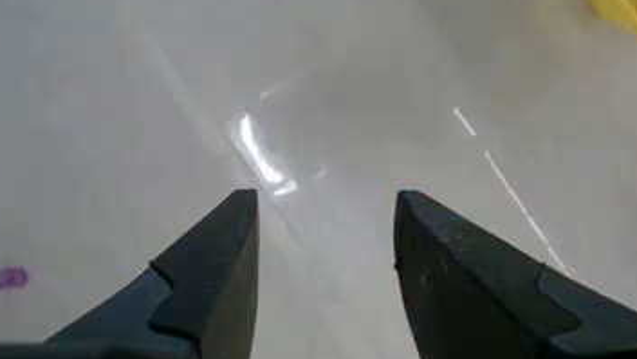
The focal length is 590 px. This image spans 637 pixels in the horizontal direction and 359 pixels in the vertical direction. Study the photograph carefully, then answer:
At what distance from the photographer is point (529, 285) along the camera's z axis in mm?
74

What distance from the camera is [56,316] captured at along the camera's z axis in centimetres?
38.5

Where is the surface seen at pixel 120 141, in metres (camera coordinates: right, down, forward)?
(-0.126, -0.024, 0.366)

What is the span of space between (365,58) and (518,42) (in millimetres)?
91

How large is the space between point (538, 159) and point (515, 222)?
41 mm

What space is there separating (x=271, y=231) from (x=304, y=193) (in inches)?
1.24

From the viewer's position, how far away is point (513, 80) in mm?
352

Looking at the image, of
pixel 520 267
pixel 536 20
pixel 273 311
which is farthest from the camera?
pixel 273 311

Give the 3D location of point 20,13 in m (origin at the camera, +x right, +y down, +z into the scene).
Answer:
(-0.190, -0.106, 0.356)

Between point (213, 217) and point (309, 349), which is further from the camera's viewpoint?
point (309, 349)

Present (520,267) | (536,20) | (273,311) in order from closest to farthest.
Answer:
(520,267), (536,20), (273,311)

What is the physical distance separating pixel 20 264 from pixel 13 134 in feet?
0.280

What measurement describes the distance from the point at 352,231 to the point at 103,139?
6.58 inches

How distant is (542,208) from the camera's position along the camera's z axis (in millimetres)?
363

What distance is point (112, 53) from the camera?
1.174 feet

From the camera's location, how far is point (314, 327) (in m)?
0.379

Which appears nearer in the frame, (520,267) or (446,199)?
(520,267)

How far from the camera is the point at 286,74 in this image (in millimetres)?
356

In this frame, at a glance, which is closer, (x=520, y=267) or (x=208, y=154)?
(x=520, y=267)

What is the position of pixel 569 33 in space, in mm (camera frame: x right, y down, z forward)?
(147, -87, 347)

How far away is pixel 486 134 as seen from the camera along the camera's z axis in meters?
0.358

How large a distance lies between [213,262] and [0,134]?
1.153 feet

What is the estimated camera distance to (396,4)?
34.8cm
